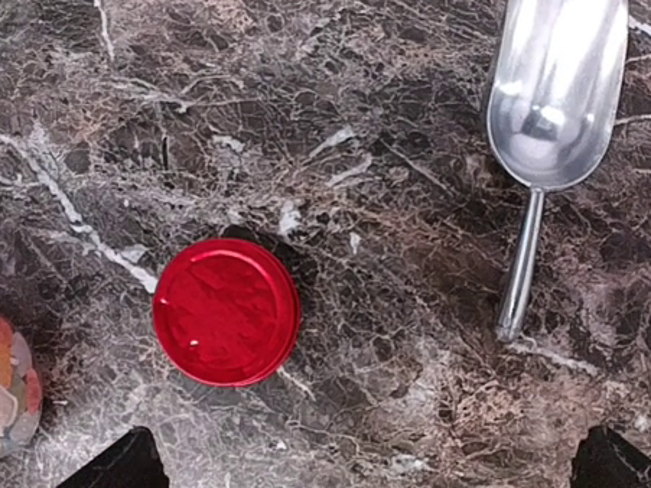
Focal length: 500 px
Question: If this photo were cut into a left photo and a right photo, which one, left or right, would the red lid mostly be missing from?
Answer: right

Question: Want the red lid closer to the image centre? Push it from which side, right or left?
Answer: left

